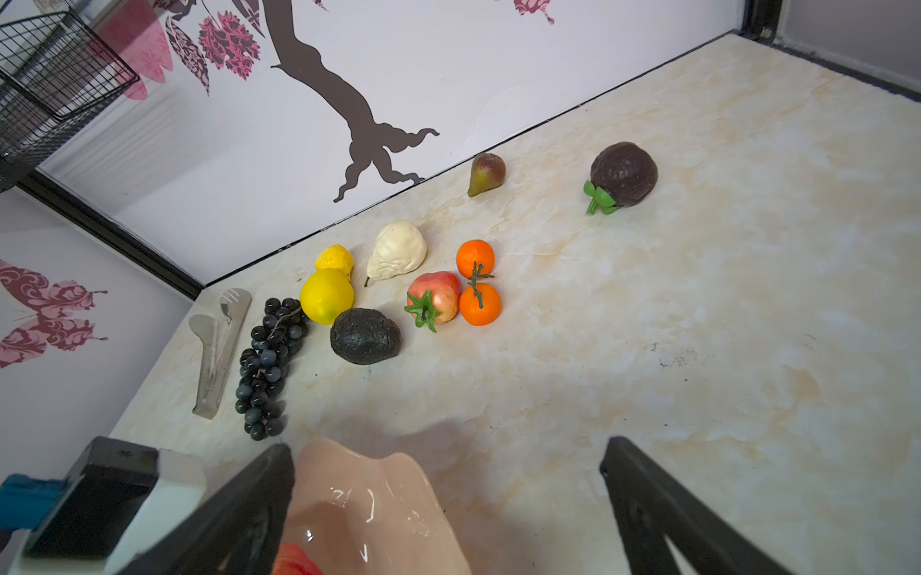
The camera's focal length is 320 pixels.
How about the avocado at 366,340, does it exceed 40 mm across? yes
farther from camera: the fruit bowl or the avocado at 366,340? the avocado
